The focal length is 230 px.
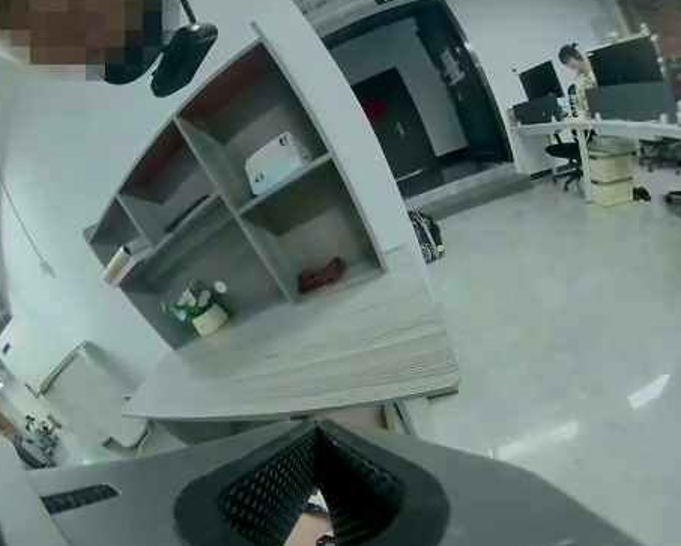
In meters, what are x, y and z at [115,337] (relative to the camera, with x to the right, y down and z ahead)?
(-1.378, 0.346, 0.973)

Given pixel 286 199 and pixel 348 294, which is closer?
pixel 348 294

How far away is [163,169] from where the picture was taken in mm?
533

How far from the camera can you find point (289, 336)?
0.459 metres

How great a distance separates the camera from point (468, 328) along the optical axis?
1.121 m

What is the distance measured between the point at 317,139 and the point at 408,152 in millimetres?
4440

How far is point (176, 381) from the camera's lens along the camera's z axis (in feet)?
1.659

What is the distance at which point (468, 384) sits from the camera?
0.843m

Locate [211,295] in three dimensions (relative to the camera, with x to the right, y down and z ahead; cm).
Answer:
(-46.8, 7.2, 74.6)

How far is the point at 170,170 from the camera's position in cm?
54.6

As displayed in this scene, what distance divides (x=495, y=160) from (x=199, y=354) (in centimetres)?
395.5

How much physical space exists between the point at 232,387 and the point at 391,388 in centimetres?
31.9

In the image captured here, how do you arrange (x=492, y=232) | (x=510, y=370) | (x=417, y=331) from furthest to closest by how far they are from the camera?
(x=492, y=232)
(x=510, y=370)
(x=417, y=331)

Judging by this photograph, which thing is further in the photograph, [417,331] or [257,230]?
[257,230]

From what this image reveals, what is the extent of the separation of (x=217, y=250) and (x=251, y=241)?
23.7 centimetres

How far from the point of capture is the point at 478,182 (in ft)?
9.126

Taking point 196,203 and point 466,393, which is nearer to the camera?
point 196,203

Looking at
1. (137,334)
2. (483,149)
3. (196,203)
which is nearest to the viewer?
(196,203)

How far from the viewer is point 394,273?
0.490 m

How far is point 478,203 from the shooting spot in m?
2.578

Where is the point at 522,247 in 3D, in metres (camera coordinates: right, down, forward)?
(1.363, -0.230, 1.494)

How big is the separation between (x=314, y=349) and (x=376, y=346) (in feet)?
0.386

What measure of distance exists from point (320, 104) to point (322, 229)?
11.99 inches
